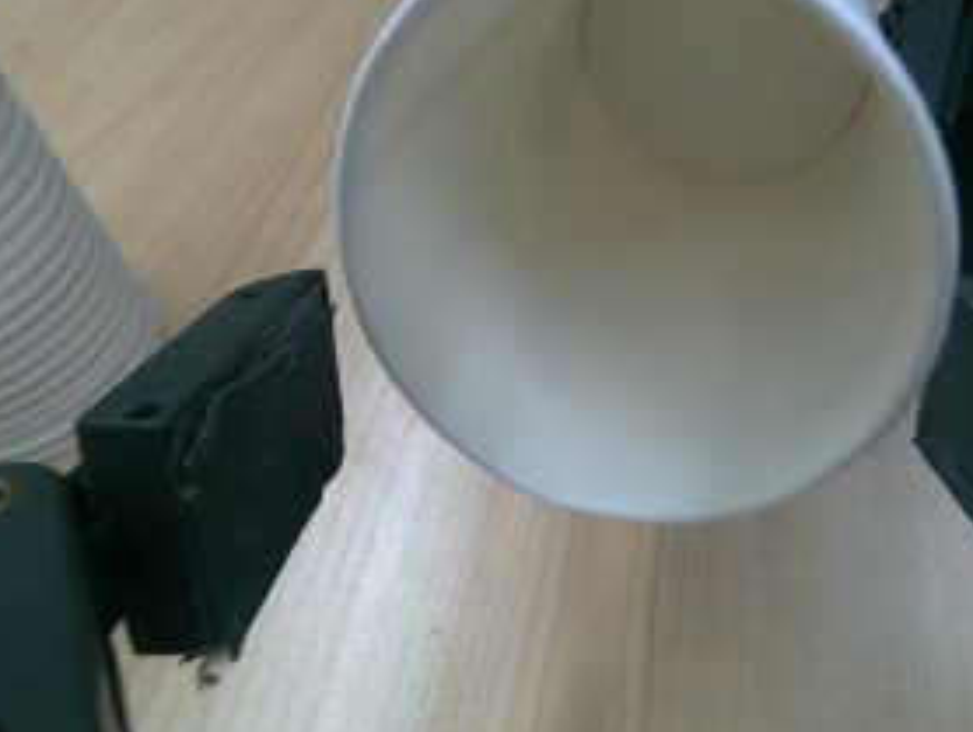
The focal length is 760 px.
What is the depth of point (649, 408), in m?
0.111
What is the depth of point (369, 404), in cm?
21.6
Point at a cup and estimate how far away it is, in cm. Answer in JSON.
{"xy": [649, 204], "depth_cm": 12.9}
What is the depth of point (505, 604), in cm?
18.2
